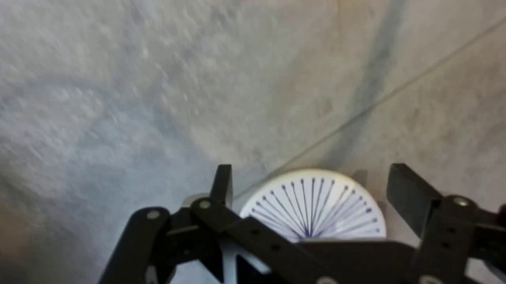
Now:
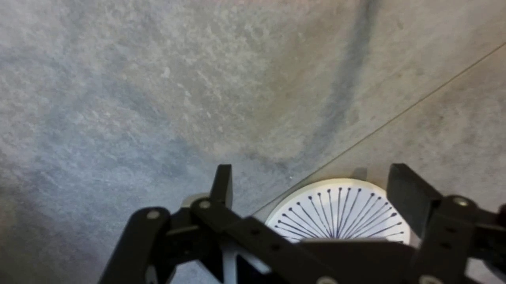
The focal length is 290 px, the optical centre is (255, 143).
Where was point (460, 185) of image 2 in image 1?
[439, 183]
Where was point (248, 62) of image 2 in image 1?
[223, 48]
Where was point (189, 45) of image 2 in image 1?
[167, 29]
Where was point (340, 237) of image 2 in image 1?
[315, 231]
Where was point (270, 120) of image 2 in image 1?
[245, 106]
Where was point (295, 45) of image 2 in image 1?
[268, 32]
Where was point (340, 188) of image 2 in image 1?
[313, 179]
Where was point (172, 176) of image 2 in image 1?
[150, 158]
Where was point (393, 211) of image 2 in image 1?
[369, 206]
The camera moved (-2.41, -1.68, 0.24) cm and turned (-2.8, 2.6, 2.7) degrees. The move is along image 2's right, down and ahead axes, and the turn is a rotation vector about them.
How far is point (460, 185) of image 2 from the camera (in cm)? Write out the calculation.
In image 1: (439, 183)
Lens distortion: small
Corrected for the turn = (439, 183) rotated by (2.8, -2.6, -2.7) degrees = (422, 160)
Disparity in x = 422 − 460 = -38 px
Pixels from centre = 422 − 255 = 167 px
Depth = (focal length × move right − pixels from centre × move ahead) / disparity = (290 × (-2.41) − 167 × 0.24) / (-38) = (-698.9 − 40.08) / (-38) = -738.98 / (-38) = 19.4 cm
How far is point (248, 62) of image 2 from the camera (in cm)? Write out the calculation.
In image 1: (223, 48)
Lens distortion: small
Corrected for the turn = (223, 48) rotated by (2.8, -2.6, -2.7) degrees = (204, 33)
Disparity in x = 204 − 248 = -44 px
Pixels from centre = 204 − 255 = -51 px
Depth = (focal length × move right − pixels from centre × move ahead) / disparity = (290 × (-2.41) − (-51) × 0.24) / (-44) = (-698.9 − (-12.24)) / (-44) = -686.66 / (-44) = 15.6 cm
